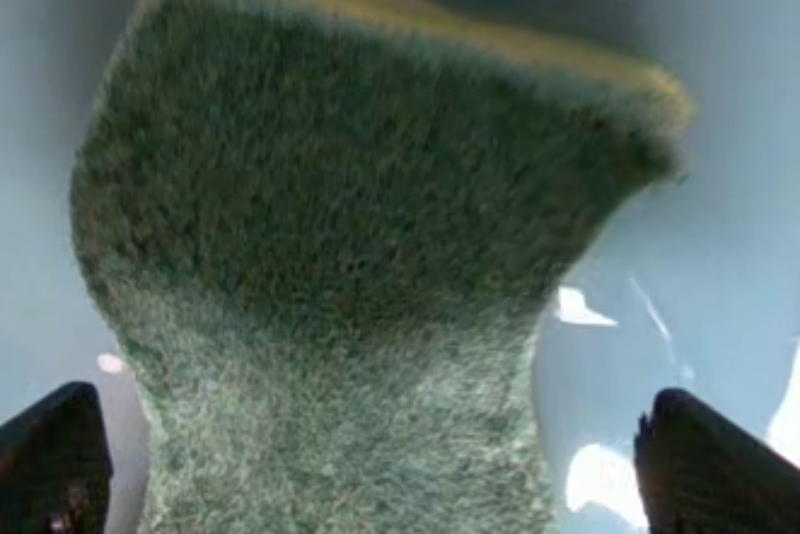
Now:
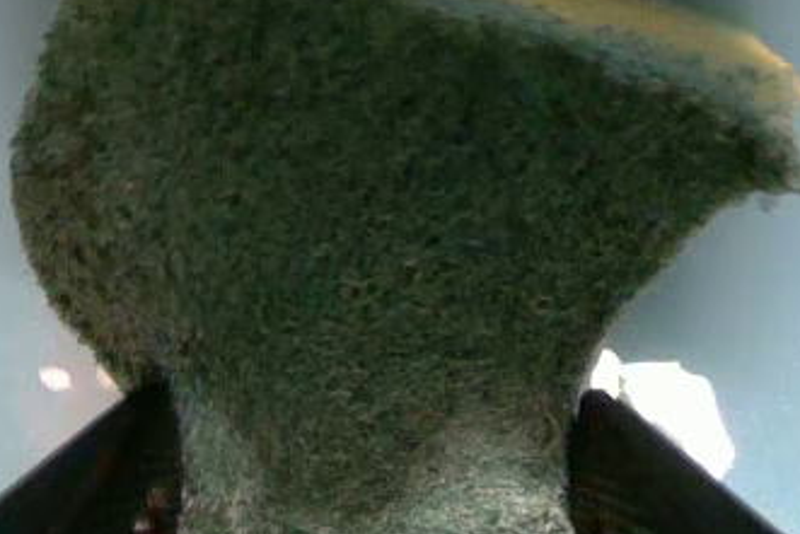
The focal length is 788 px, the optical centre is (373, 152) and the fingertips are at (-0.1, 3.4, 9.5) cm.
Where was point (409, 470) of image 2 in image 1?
[394, 417]
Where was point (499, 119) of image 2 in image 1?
[457, 133]
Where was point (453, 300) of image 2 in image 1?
[425, 273]
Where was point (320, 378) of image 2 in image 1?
[322, 339]
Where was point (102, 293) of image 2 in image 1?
[135, 281]
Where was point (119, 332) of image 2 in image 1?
[144, 316]
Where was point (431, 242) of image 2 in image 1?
[408, 228]
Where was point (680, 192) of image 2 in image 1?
[596, 186]
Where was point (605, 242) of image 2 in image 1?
[541, 227]
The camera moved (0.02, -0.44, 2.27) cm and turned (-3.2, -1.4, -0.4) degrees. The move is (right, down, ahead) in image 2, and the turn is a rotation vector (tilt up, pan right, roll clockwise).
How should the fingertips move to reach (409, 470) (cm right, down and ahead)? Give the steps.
In image 1: (394, 417)
Lens distortion: small
Without the rotation = (394, 417) rotated by (3.2, 1.4, 0.4) degrees = (411, 369)
Shift in y = 369 - 470 = -101 px
Pixels from centre = 369 - 152 = 217 px
Depth = (focal length × move down - pixels from centre × move ahead) / shift = (788 × (-0.44) - 217 × 2.27) / (-101) = (-346.72 - 492.59) / (-101) = -839.31 / (-101) = 8.3 cm
Right of the camera = (x - centre x) × depth / focal length = (409 - 373) × 8.3 / 788 = 0.4 cm
Down from the camera = (y - centre y) × depth / focal length = (470 - 152) × 8.3 / 788 = 3.3 cm
From the fingertips = (right, down, depth) - fingertips = (0.4, 3.3, 8.3) - (-0.1, 3.4, 9.5) = (0.5, -0.1, -1.2) cm
Would the fingertips close on that exact spot? yes
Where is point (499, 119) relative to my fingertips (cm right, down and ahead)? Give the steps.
In image 1: (457, 133)
Lens distortion: small
Without the rotation = (457, 133) rotated by (3.2, 1.4, 0.4) degrees = (477, 89)
Shift in y = 89 - 119 = -30 px
Pixels from centre = 89 - 152 = -63 px
Depth = (focal length × move down - pixels from centre × move ahead) / shift = (788 × (-0.44) - (-63) × 2.27) / (-30) = (-346.72 - (-143.01)) / (-30) = -203.71 / (-30) = 6.8 cm
Right of the camera = (x - centre x) × depth / focal length = (499 - 373) × 6.8 / 788 = 1.1 cm
Down from the camera = (y - centre y) × depth / focal length = (119 - 152) × 6.8 / 788 = -0.3 cm
From the fingertips = (right, down, depth) - fingertips = (1.1, -0.3, 6.8) - (-0.1, 3.4, 9.5) = (1.2, -3.7, -2.7) cm
Would the fingertips close on that exact spot? no
